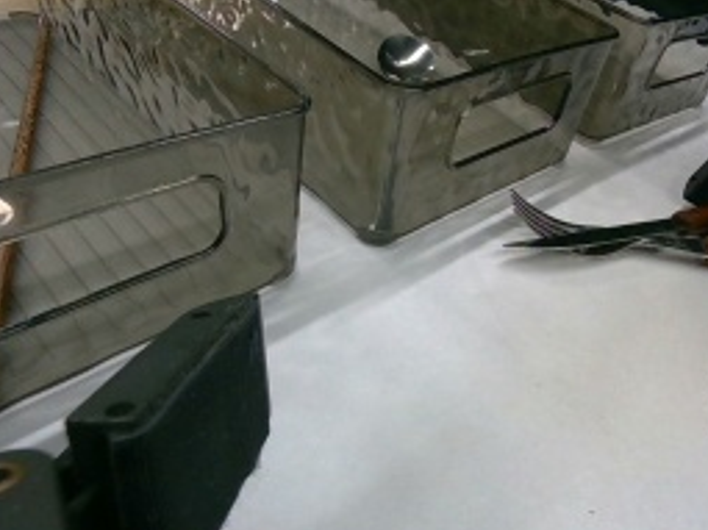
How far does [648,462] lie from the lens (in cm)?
19.8

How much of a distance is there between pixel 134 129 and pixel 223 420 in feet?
0.836

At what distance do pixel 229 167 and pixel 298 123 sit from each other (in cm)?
2.7

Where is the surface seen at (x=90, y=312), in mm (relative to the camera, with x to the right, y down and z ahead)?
(-77, 14, 192)

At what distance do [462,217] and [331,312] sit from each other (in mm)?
91

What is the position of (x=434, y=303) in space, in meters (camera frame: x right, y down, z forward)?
(0.034, 0.016, 0.247)

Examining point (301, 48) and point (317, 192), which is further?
point (317, 192)

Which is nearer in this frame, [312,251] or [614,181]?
[312,251]

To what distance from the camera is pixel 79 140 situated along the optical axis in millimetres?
297

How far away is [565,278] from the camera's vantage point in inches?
10.45

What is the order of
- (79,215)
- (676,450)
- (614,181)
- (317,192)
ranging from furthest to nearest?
(614,181)
(317,192)
(676,450)
(79,215)

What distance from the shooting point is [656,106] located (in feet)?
1.217

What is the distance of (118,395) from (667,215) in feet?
1.034

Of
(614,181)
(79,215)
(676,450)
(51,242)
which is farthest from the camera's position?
(614,181)

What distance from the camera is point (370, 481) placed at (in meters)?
0.188

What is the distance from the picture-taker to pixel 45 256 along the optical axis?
241mm

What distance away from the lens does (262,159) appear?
0.655 feet

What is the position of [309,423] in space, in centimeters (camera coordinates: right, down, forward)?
(-1.4, 5.2, 20.1)

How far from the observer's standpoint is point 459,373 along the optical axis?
0.725 ft

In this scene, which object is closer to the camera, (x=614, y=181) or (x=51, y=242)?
(x=51, y=242)

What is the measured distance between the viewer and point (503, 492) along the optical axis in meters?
0.187

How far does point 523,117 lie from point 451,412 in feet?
0.705

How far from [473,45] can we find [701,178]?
16.2 cm
